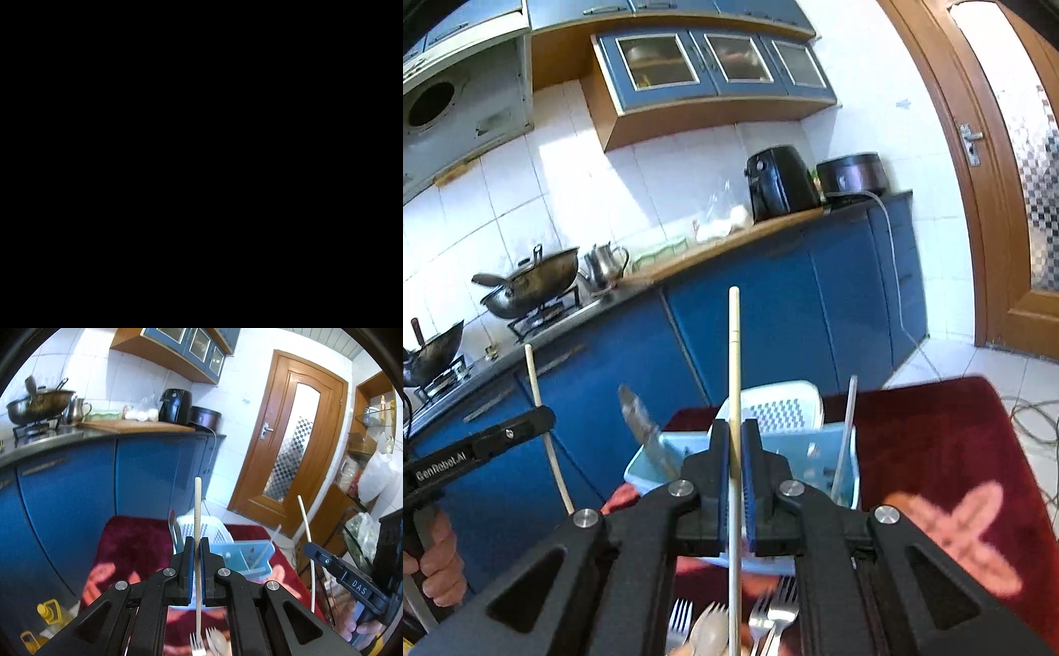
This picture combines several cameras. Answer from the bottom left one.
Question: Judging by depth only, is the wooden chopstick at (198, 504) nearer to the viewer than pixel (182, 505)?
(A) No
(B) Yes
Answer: (B)

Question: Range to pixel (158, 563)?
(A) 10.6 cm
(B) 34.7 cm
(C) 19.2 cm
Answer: (B)

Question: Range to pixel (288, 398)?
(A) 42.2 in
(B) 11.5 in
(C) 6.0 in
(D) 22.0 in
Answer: (A)

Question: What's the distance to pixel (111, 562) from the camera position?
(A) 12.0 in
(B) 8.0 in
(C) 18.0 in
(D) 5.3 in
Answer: (A)

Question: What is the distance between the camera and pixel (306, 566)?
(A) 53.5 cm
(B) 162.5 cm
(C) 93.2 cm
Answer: (A)

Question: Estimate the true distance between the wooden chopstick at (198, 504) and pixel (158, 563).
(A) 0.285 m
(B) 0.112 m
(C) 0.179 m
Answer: (A)

